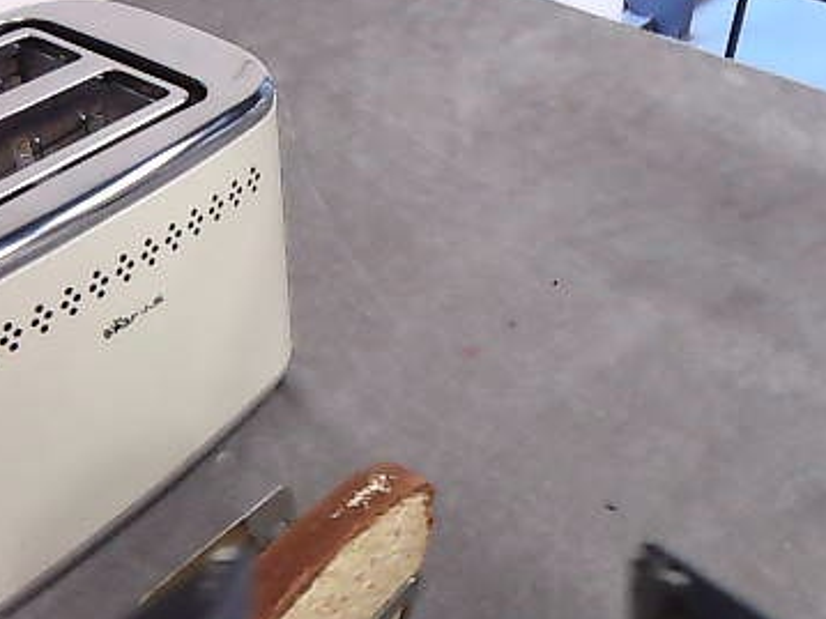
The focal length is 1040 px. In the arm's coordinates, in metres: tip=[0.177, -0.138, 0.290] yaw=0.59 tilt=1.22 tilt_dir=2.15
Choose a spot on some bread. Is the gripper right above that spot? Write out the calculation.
Bread: pixel (330, 576)
Where the gripper would land: below the image
Offset right in the image ≈ -0.030 m
Offset up in the image ≈ 0.117 m
Image right, in the arm's axes = (cos(yaw), sin(yaw)) = (cos(0.59), sin(0.59)) = (0.831, 0.556)
Image up, in the arm's axes = (-sin(yaw), cos(yaw)) = (-0.556, 0.831)
Move = offset right * image right + offset up * image up = -0.030 * (0.831, 0.556) + 0.117 * (-0.556, 0.831) = (-0.090, 0.081) m
New position = tip + move = (0.177, -0.138) + (-0.090, 0.081) = (0.087, -0.057) m
Distance to move = sqrt((-0.090)^2 + 0.081^2) = 0.121 m
Lined up (within 0.02 m)? 0.121 >= 0.02, so no
